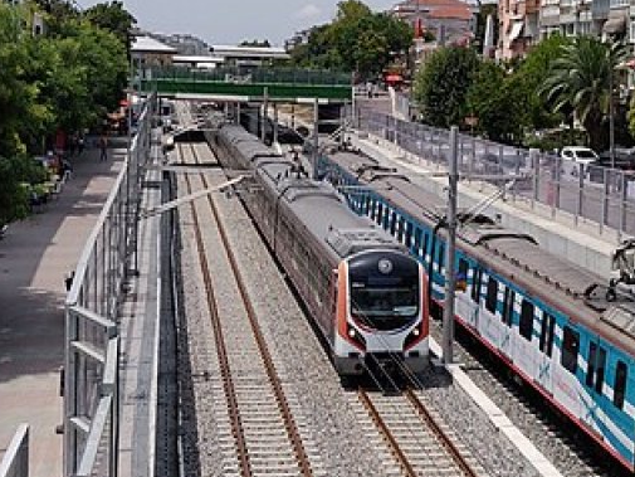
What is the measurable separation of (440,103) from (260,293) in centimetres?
4098

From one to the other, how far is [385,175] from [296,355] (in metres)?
14.8

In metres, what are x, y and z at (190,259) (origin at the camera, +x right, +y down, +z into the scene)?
(-3.72, 0.62, 40.49)

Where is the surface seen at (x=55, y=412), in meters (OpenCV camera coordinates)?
(-4.10, 2.72, 21.88)

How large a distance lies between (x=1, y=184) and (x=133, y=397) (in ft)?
39.9

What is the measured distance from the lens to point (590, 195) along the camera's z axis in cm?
3367

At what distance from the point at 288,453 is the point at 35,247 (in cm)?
2213

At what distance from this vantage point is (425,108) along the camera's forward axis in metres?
75.0

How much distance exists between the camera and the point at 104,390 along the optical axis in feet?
36.4

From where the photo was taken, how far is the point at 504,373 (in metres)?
25.6

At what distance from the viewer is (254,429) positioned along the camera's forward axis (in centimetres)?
2176

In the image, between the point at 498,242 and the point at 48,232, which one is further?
the point at 48,232

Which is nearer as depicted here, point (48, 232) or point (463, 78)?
point (48, 232)

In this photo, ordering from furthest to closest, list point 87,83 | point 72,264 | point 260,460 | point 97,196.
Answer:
1. point 87,83
2. point 97,196
3. point 72,264
4. point 260,460

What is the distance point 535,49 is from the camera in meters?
67.0

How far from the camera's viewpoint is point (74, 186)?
6118cm

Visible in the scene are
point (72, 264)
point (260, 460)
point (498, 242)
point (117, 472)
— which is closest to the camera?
point (117, 472)

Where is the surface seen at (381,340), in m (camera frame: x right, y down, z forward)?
(1.13, 1.79, 24.02)

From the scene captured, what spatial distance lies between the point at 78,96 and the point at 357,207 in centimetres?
2179

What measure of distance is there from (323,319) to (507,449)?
649 cm

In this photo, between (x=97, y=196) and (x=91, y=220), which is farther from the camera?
(x=97, y=196)

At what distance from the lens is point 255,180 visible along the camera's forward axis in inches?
1746

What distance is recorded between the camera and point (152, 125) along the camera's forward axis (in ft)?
255
